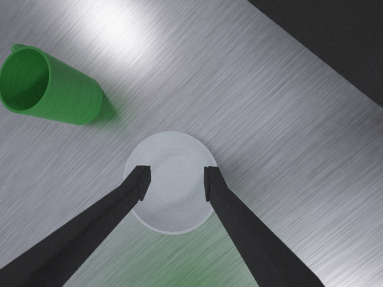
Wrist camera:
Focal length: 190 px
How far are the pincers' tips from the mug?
6.4 inches.

